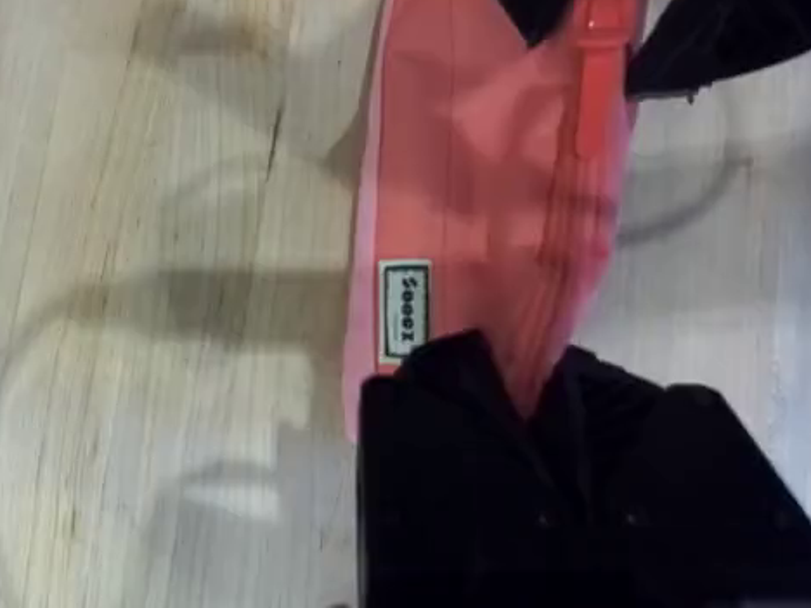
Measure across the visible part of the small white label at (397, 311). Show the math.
Physical span ≈ 1.7 cm
Edge pixels: (380, 311), (428, 311)
Span in the image = 428 − 380 = 48 px
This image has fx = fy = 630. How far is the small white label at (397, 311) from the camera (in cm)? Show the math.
Distance = focal length × physical span ÷ span in the image = 630 × 1.7 ÷ 48 = 22.3 cm
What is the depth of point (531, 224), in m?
0.20
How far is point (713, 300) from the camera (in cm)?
27.6
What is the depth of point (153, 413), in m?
0.26
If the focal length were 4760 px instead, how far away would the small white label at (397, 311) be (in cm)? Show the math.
Distance = focal length × physical span ÷ span in the image = 4760 × 1.7 ÷ 48 = 168.6 cm
